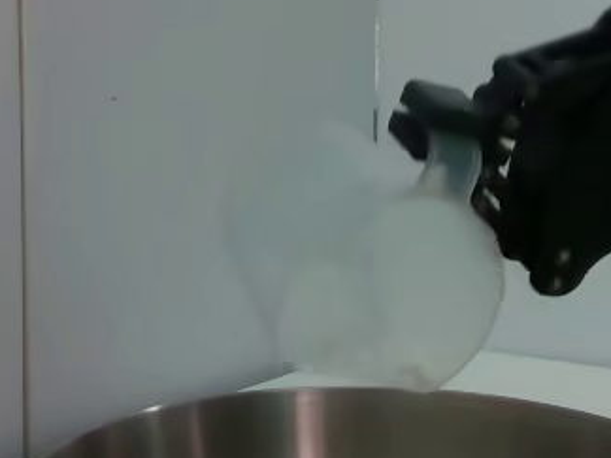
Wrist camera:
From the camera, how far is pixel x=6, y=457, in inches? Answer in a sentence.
Pixel x=6, y=457 appears at a camera distance of 25.7 inches.
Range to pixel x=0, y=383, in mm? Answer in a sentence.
The estimated depth of pixel x=0, y=383 from the camera is 647 millimetres.
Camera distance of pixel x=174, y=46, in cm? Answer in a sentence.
The distance from the camera to pixel x=174, y=46 is 75.1 centimetres.
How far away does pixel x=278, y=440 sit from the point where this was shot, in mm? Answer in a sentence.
Pixel x=278, y=440 appears at a camera distance of 439 millimetres.
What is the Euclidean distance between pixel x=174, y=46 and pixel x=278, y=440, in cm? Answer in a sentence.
Measured in 3D, the distance from pixel x=174, y=46 to pixel x=278, y=440 is 37.9 centimetres.
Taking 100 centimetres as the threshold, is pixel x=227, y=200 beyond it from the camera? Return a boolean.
False
